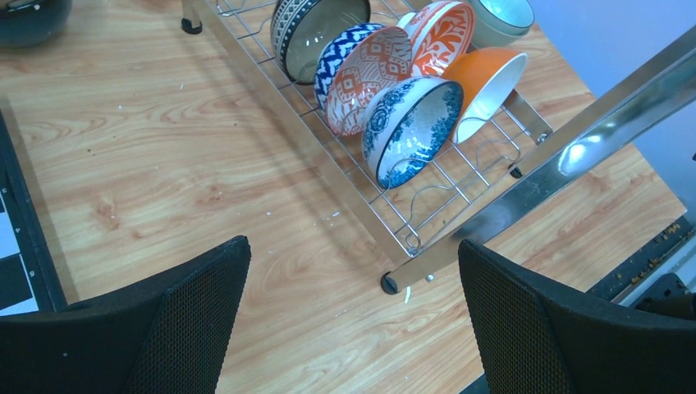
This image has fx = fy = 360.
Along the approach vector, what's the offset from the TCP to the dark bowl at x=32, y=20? 235 millimeters or so.
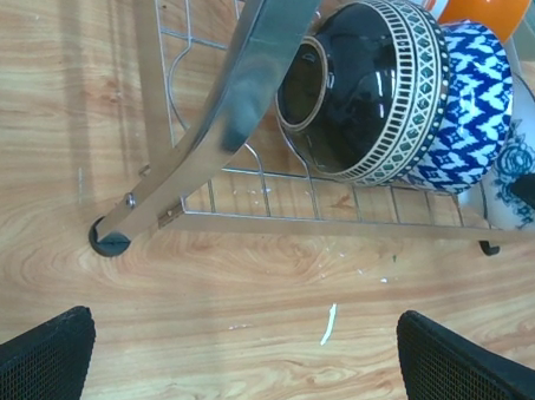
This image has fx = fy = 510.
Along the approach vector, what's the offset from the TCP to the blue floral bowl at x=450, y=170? 169 millimeters or so.
